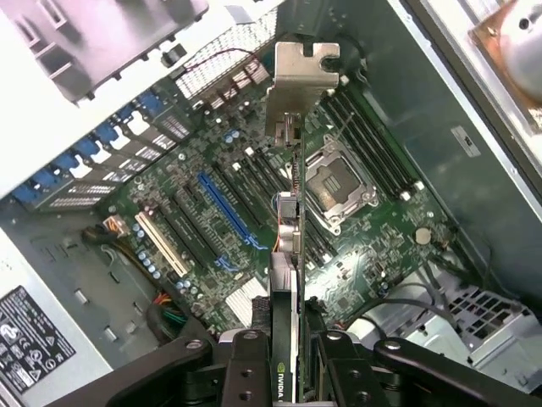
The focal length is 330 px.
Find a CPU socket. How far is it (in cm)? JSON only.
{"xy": [341, 188], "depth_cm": 38.8}
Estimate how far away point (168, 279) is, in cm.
38.5
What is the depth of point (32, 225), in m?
0.269
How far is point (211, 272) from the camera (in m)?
0.388
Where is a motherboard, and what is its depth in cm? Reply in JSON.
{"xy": [198, 212], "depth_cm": 38.6}
